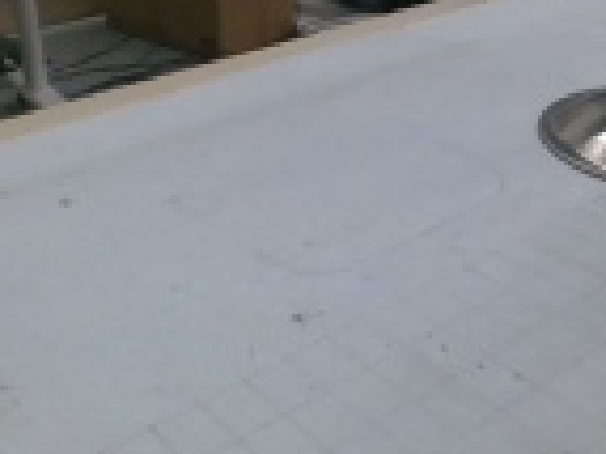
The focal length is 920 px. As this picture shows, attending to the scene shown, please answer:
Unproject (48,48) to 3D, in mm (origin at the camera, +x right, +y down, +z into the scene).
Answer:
(-716, -501, 2609)

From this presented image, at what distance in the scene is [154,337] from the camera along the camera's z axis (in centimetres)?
36.1

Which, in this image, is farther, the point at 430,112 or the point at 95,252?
the point at 430,112

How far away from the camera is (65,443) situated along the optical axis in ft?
1.02

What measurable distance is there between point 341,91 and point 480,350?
0.27 metres

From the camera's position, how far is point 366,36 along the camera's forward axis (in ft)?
2.20

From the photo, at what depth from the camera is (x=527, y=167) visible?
485mm

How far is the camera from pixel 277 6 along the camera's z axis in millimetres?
2560

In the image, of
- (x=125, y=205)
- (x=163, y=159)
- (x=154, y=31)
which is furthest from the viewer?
(x=154, y=31)

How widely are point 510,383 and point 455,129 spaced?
0.22 meters

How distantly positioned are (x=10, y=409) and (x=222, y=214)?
0.503 feet

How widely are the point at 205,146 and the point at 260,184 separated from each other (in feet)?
0.19

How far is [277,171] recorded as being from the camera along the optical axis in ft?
1.59

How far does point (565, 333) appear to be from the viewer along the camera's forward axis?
357mm

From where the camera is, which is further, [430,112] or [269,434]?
[430,112]

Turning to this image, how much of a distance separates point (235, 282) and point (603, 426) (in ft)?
0.53

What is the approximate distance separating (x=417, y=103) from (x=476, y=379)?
261 mm

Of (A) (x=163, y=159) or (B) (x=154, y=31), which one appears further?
(B) (x=154, y=31)

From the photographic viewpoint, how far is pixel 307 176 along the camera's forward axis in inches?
18.91

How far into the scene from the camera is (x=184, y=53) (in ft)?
8.43

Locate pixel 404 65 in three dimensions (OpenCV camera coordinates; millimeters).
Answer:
(68, -108, 620)

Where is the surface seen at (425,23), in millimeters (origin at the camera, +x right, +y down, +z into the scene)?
(93, -154, 698)

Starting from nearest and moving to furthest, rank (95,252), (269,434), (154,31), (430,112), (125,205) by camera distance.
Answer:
(269,434) < (95,252) < (125,205) < (430,112) < (154,31)
